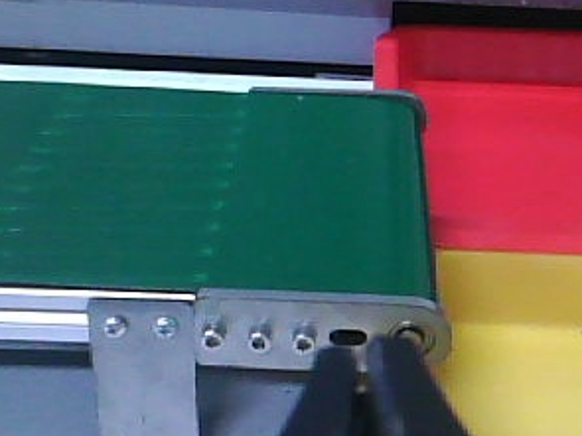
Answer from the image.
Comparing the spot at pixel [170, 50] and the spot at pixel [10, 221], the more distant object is the spot at pixel [170, 50].
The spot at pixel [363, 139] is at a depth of 0.400 meters.
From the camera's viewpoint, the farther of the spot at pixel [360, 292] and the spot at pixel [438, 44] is the spot at pixel [438, 44].
